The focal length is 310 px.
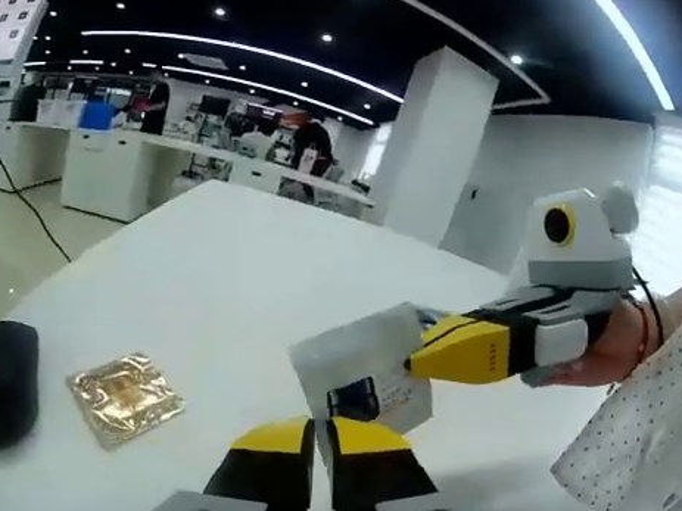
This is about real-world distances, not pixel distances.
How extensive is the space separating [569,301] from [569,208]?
5.8cm

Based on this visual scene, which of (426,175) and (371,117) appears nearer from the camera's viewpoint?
(426,175)

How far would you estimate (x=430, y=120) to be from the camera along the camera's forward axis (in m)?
2.60

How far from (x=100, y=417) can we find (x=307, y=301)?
0.27 m

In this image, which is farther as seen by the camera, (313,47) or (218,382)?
(313,47)

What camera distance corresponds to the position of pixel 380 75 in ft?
12.43

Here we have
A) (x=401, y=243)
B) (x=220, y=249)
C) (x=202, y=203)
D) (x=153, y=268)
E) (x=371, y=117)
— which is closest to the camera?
(x=153, y=268)

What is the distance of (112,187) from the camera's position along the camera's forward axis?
1979 millimetres

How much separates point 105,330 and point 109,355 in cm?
2.8

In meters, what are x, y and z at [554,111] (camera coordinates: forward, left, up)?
(2.469, -2.288, 1.550)

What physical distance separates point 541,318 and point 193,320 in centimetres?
24.8

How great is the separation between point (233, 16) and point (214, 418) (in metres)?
4.46

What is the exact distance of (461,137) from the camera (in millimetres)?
2697

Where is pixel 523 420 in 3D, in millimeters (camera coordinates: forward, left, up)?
(266, -207, -177)

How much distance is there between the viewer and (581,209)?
15.0 centimetres

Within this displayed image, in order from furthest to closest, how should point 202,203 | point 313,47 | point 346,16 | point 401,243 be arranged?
1. point 313,47
2. point 346,16
3. point 401,243
4. point 202,203

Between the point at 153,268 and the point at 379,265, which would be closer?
the point at 153,268

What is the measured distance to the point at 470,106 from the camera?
261.7cm

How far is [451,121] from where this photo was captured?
2.63 meters

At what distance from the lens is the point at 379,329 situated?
0.13m

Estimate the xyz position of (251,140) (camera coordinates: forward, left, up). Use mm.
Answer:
(3164, 966, 1276)

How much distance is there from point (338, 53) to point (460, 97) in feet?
6.25

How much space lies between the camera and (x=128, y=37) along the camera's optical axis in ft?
10.32
